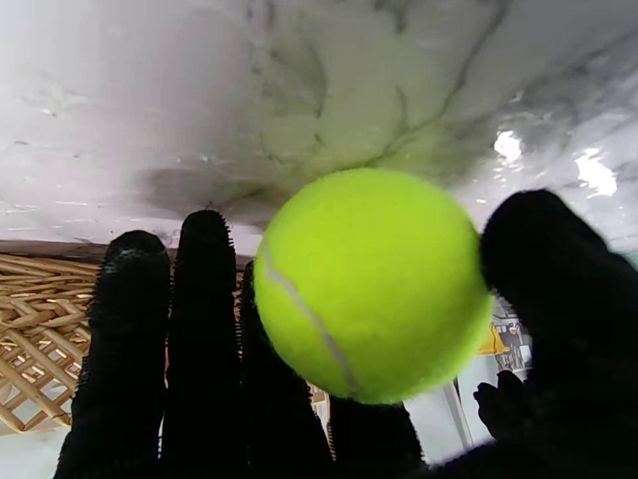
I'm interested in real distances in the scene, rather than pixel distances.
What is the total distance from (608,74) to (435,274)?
0.178ft

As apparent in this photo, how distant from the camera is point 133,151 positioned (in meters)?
0.09

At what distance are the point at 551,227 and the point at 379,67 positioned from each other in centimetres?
4.3

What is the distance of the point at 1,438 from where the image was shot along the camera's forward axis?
1.533 ft

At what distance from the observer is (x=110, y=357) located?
87 millimetres

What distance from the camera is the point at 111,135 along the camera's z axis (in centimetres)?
7.8

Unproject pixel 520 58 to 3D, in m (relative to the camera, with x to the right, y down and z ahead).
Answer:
(0.037, -0.034, 0.072)

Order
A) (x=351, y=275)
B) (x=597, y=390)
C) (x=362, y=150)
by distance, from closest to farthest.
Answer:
(x=597, y=390)
(x=351, y=275)
(x=362, y=150)

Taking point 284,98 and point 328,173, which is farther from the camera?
point 328,173

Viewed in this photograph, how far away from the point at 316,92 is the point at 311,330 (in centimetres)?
4.9

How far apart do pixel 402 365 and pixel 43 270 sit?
0.536 feet

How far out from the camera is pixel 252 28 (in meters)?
0.06

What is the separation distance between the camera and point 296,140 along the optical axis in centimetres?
9.0

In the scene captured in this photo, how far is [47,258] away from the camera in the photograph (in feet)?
0.54

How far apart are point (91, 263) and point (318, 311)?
0.16 m

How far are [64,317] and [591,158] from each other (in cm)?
20.3

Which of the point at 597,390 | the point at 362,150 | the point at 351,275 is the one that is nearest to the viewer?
the point at 597,390

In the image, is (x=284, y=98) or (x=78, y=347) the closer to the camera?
(x=284, y=98)

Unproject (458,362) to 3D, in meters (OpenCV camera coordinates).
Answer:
(0.030, 0.027, 0.083)

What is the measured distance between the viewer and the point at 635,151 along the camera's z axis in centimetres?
11.9

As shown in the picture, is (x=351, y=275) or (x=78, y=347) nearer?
(x=351, y=275)

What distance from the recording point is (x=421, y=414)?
1.12 m

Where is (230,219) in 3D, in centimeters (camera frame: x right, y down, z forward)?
(-3.5, -0.8, 14.1)
